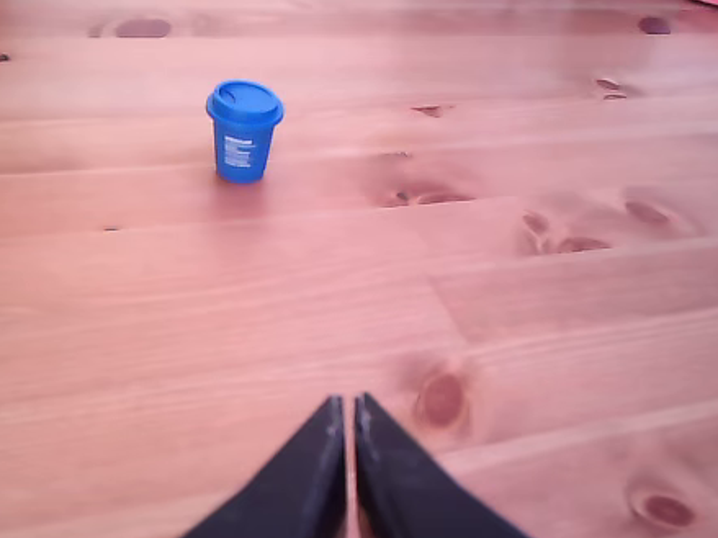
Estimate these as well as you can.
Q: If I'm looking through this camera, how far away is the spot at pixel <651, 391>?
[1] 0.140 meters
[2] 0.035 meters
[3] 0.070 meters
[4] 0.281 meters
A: 4
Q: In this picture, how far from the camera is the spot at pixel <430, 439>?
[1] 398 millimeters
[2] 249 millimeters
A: 2
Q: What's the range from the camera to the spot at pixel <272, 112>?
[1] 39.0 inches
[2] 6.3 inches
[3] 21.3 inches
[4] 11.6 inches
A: 4
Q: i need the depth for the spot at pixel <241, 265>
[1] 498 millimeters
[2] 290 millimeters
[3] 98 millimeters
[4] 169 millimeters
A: 2
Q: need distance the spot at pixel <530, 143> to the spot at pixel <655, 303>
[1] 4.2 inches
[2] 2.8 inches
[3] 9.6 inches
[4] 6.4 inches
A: 1
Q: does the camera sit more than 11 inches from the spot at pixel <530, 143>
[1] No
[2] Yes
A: 2
